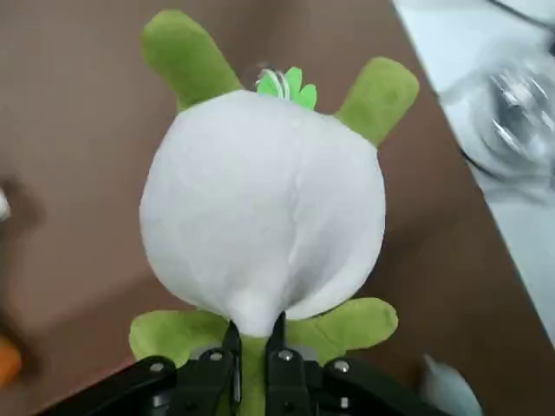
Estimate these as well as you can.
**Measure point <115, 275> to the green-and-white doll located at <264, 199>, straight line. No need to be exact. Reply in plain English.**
32 cm or so.

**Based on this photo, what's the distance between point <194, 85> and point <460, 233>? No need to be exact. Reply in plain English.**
My estimate is 45 cm.

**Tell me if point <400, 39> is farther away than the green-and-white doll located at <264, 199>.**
Yes.

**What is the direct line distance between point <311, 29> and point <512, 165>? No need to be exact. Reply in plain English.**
I'd say 34 cm.

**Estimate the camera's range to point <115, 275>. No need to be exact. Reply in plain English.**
Depth: 38 cm.

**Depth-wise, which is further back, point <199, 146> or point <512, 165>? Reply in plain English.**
Point <512, 165> is further.

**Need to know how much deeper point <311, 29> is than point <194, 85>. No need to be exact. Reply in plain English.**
29 cm, approximately.

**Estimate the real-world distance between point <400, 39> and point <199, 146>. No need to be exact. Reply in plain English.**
roughly 42 cm

